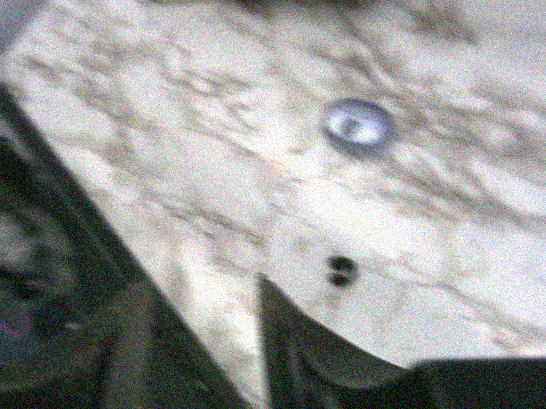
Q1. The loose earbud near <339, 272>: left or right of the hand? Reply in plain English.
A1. Right, as far as I can tell.

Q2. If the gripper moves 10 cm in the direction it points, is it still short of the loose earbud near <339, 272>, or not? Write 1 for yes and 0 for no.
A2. 1

